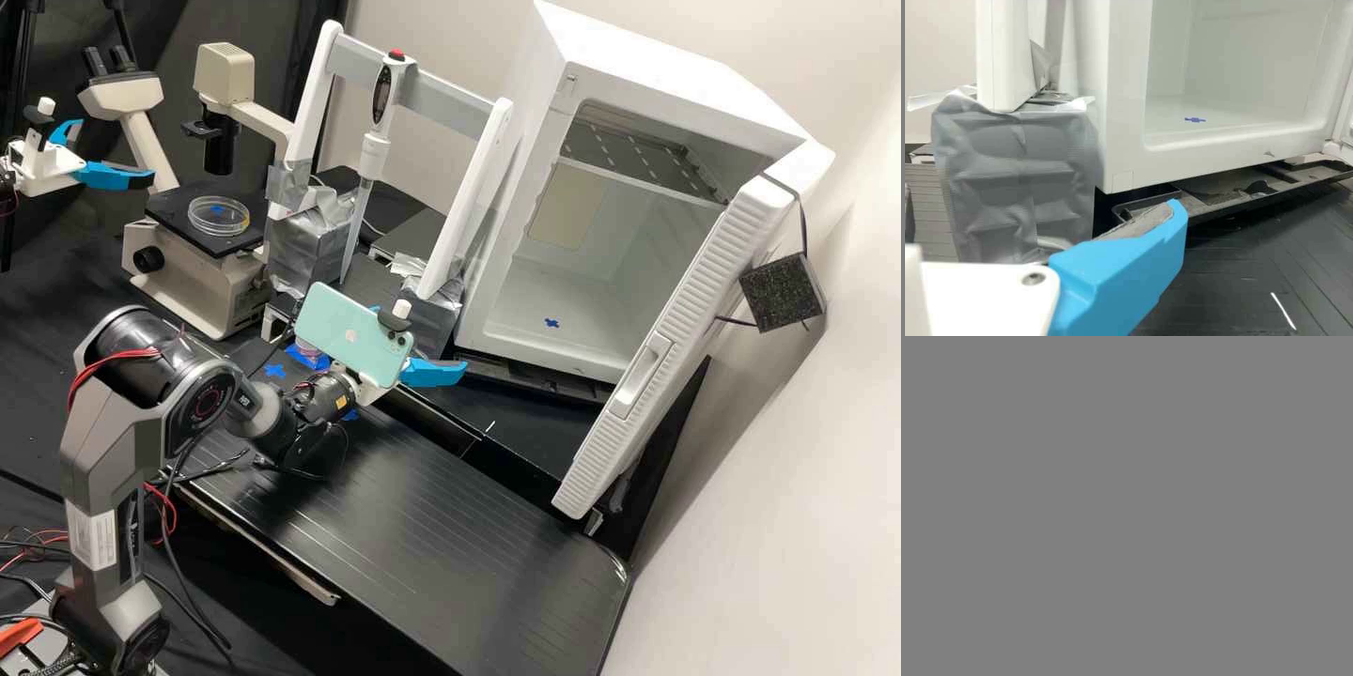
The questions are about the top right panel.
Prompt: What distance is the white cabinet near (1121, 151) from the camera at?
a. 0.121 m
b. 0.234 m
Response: b.

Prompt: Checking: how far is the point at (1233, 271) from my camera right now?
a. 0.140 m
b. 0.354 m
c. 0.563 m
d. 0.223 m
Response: d.

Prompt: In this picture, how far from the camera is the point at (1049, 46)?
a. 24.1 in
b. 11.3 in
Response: b.

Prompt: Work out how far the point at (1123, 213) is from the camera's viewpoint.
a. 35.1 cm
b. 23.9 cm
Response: b.

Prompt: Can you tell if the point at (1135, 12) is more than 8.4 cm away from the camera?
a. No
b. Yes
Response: b.

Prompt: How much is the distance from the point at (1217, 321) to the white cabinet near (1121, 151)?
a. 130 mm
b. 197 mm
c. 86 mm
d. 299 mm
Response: a.

